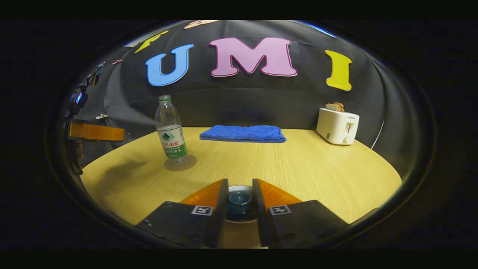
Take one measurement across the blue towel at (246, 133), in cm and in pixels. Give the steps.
Physical size: about 37.3 cm
Edges: (201, 133), (282, 133)
Size in the image = 282 - 201 = 81 px
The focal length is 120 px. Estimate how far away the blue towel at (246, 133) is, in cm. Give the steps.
Depth = focal length * physical size / size in the image = 120 * 37.3 / 81 = 55.3 cm
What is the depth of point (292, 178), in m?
0.251
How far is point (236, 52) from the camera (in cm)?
42.0
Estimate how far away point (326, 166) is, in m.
0.280
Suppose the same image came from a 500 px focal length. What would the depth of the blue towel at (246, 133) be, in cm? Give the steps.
Depth = focal length * physical size / size in the image = 500 * 37.3 / 81 = 230.2 cm
